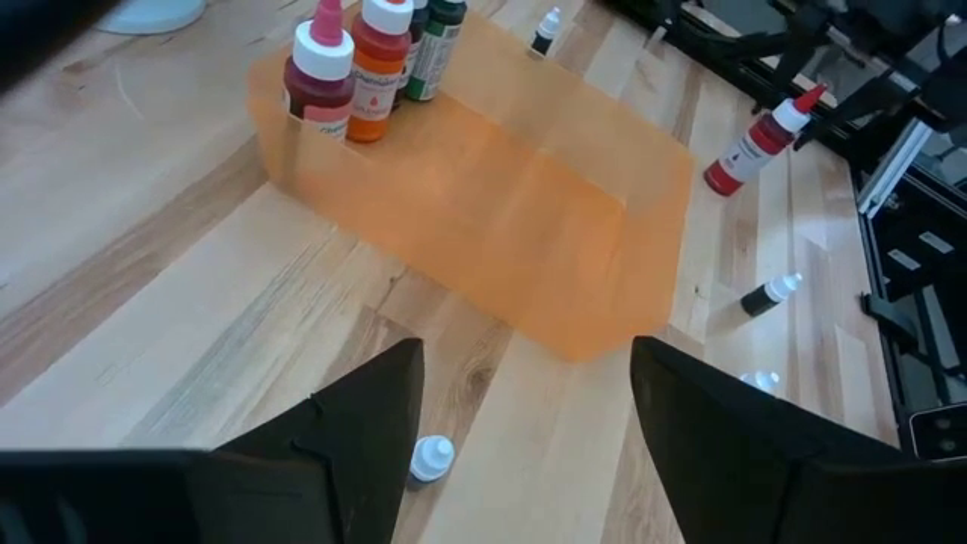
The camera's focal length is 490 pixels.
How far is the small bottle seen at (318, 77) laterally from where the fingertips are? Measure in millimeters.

Estimate: 92 millimeters to the left.

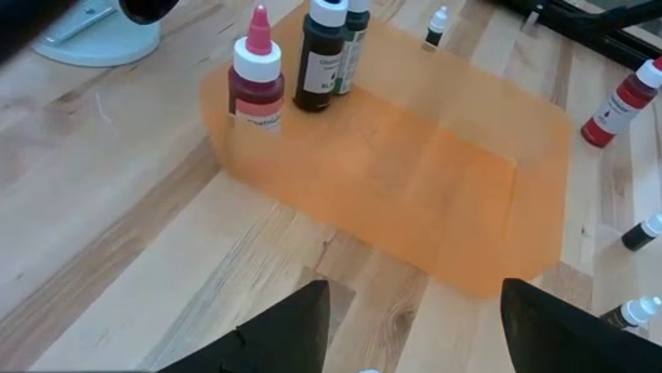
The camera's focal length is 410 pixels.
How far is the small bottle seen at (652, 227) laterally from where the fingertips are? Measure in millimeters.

Estimate: 234 millimeters to the right.

